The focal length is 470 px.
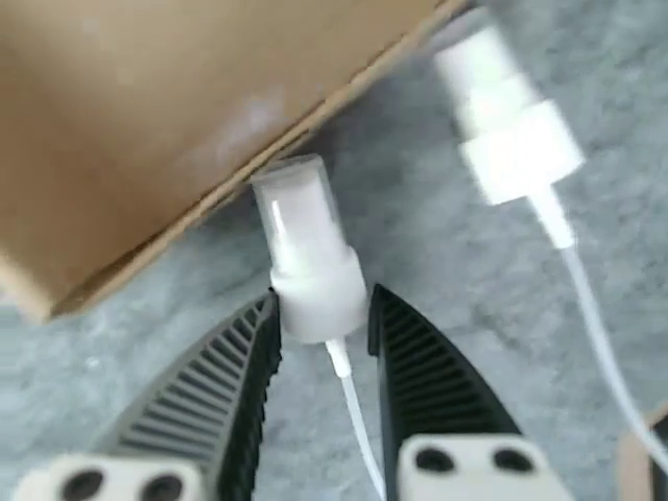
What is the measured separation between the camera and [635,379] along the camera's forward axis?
139 millimetres

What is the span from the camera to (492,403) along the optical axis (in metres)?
0.09

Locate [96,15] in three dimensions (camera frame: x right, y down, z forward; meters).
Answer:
(-0.058, -0.059, 0.116)

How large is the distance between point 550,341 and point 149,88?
12.9cm

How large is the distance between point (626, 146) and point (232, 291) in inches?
4.43

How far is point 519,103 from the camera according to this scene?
0.348ft

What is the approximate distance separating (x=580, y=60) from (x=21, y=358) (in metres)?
0.17

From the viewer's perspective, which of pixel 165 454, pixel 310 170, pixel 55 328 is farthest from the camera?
pixel 55 328

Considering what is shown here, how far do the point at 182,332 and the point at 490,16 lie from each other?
0.12 metres

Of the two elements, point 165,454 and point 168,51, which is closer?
point 165,454

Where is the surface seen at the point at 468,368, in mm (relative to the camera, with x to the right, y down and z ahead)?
(28, 24, 98)

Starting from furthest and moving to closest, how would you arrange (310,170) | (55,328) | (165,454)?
(55,328) → (310,170) → (165,454)

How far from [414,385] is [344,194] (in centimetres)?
5.4

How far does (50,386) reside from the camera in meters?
0.13

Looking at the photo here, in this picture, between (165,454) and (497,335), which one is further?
(497,335)

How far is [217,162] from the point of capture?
12.4 cm

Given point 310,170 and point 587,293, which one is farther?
point 587,293

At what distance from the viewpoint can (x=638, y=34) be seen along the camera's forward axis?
0.12m

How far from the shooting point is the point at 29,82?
0.377 feet

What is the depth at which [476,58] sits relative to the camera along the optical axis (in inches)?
4.24

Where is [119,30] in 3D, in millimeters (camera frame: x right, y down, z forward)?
(-53, -55, 117)

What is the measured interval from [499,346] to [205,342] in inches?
3.23

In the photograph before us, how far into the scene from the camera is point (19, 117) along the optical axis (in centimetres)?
10.6
